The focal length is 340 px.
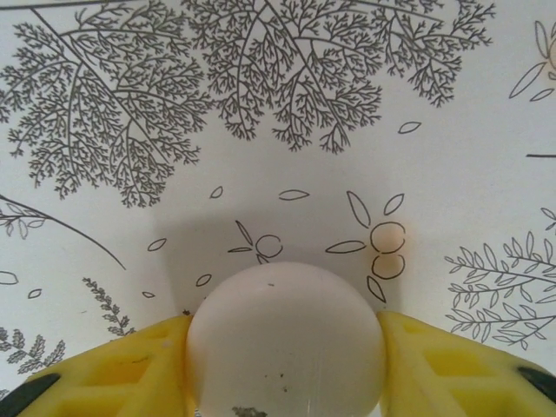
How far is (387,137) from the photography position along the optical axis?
0.08m

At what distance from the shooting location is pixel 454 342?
0.07 meters

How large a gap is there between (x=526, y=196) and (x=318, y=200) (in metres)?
0.05

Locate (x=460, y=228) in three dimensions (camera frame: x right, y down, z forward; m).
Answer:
(0.048, 0.005, 0.089)

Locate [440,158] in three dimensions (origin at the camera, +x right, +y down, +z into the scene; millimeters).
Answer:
(40, -13, 85)

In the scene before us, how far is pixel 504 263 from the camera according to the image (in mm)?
92

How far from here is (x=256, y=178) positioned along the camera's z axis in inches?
3.36

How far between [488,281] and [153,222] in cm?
9.2

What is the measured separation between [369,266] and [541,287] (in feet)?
0.16

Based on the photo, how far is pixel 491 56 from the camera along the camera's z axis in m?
0.08

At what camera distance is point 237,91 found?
0.264ft

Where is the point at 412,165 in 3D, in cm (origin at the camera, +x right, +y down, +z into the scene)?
(3.3, -1.1, 8.5)

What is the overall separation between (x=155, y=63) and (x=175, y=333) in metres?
0.06

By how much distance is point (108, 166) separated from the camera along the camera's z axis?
0.08 m

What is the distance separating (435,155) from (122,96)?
0.256ft

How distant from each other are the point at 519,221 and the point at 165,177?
3.68 inches

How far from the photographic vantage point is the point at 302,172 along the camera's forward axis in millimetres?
85

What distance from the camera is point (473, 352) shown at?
0.223ft
